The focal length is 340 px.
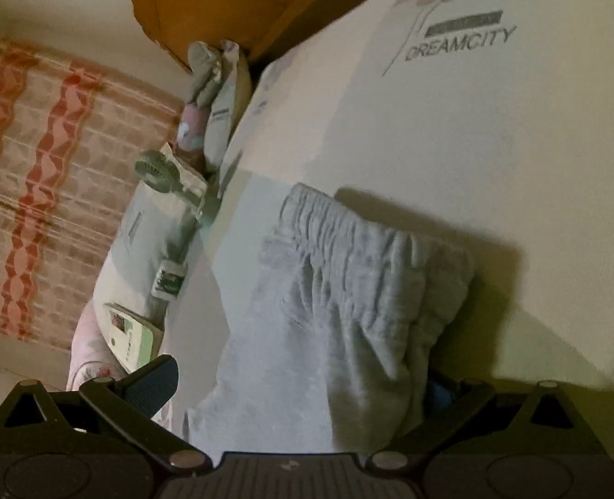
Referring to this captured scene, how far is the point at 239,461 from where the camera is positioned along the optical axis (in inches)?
2.10

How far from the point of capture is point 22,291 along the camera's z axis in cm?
208.2

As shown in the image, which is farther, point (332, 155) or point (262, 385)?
point (332, 155)

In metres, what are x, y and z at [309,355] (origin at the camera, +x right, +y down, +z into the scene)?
(0.001, 0.057, 0.178)

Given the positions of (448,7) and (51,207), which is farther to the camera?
(51,207)

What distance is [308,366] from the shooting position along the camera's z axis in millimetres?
177

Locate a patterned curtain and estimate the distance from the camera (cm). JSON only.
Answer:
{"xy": [25, 185], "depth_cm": 192.8}

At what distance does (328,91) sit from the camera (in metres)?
0.367

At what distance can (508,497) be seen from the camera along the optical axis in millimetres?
38

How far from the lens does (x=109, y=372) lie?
99.5cm

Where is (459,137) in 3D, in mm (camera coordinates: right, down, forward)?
(80, -60, 160)

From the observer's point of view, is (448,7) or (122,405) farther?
(448,7)

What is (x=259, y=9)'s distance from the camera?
60.8cm

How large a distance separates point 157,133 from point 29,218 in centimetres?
122.2

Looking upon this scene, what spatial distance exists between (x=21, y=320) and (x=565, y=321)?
3285mm

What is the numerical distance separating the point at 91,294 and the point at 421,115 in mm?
2823

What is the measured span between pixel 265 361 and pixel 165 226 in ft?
2.220

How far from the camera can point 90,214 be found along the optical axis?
2206 millimetres
